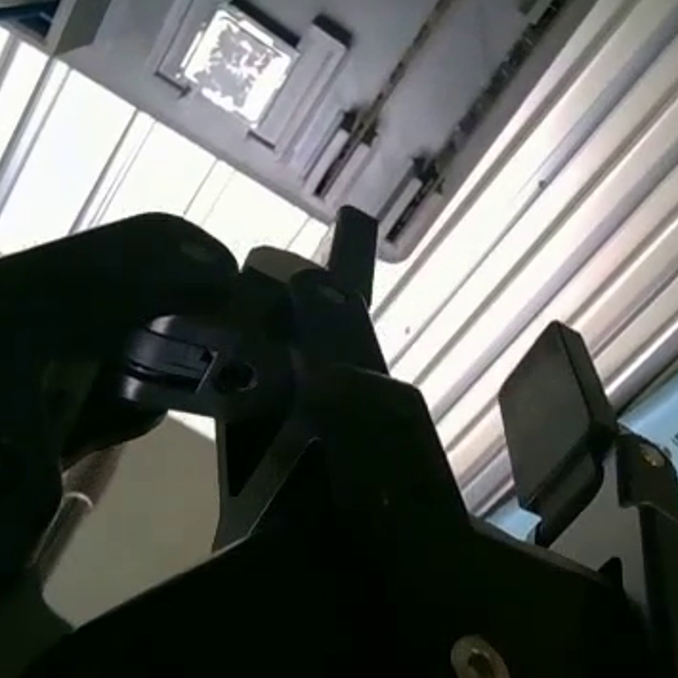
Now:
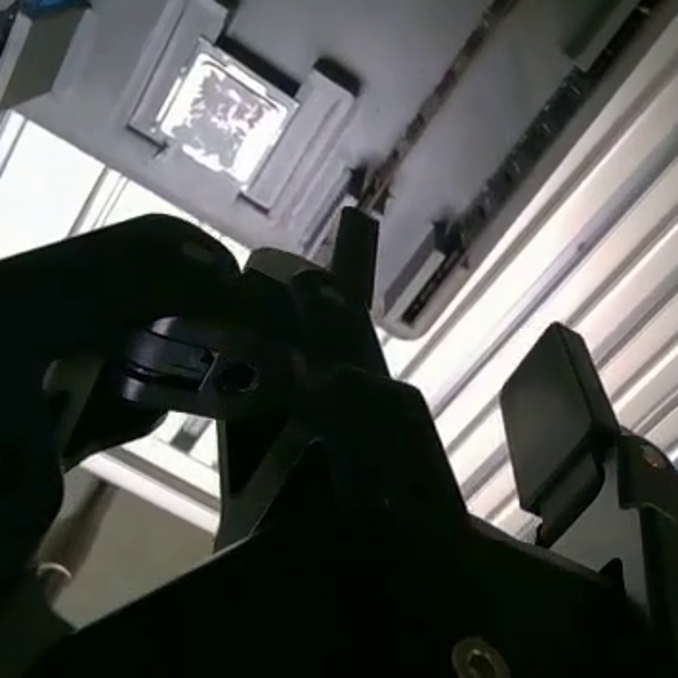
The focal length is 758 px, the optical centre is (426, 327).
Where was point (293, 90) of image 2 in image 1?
[295, 42]
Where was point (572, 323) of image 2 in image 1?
[533, 250]
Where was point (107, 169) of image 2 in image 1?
[138, 110]
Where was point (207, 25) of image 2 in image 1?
out of view
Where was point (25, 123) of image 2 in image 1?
[70, 70]
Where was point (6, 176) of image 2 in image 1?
[52, 118]
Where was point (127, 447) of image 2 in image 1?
hidden
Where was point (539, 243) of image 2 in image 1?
[503, 178]
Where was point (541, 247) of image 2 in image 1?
[505, 182]
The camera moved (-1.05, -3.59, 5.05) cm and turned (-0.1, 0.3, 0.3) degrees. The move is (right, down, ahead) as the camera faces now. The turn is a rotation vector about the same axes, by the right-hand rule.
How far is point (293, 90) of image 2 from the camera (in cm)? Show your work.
Match in image 1: (295, 42)
Lens distortion: small
With the camera's turn undone = (295, 42) rotated by (0.1, -0.3, -0.3) degrees = (289, 41)
Disparity in y = 41 − 90 = -49 px
Pixels from centre = 41 − 327 = -286 px
Depth = (focal length × move down − pixels from centre × move ahead) / disparity = (758 × (-3.59) − (-286) × 5.05) / (-49) = (-2721.22 − (-1444.3)) / (-49) = -1276.92 / (-49) = 26.1 cm
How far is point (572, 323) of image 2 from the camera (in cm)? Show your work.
Match in image 1: (533, 250)
Lens distortion: small
With the camera's turn undone = (533, 250) rotated by (0.1, -0.3, -0.3) degrees = (529, 248)
Disparity in y = 248 − 323 = -75 px
Pixels from centre = 248 − 327 = -79 px
Depth = (focal length × move down − pixels from centre × move ahead) / disparity = (758 × (-3.59) − (-79) × 5.05) / (-75) = (-2721.22 − (-398.95)) / (-75) = -2322.27 / (-75) = 31.0 cm
